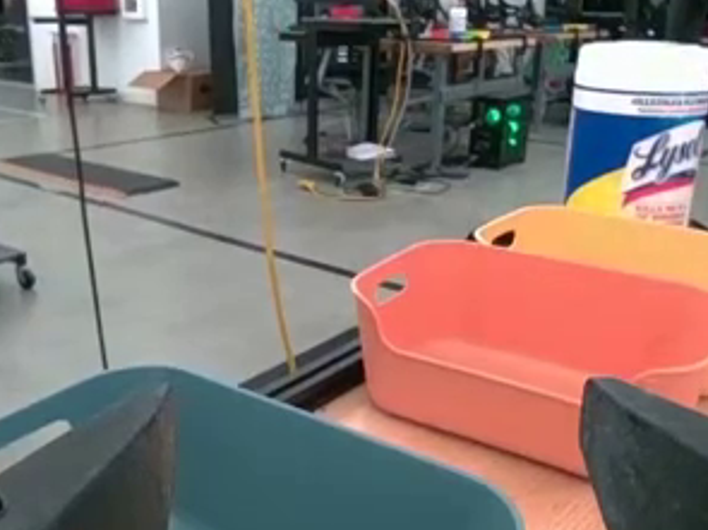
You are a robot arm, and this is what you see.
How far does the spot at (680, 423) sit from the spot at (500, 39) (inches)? around 169.7 inches
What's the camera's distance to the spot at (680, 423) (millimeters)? around 90 millimeters
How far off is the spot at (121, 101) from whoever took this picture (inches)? around 210.7 inches
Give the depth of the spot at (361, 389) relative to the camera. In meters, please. around 0.504 meters
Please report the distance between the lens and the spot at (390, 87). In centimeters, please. around 433.7 centimeters
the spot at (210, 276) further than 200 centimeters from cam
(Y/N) Y
